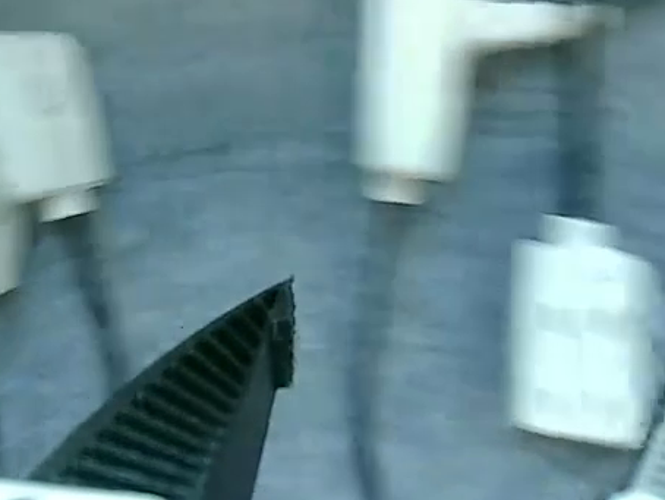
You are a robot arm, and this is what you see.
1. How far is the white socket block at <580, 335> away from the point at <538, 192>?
1.8 inches
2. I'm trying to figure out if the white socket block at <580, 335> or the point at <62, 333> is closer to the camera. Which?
the white socket block at <580, 335>
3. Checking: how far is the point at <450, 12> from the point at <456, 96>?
1.2 inches
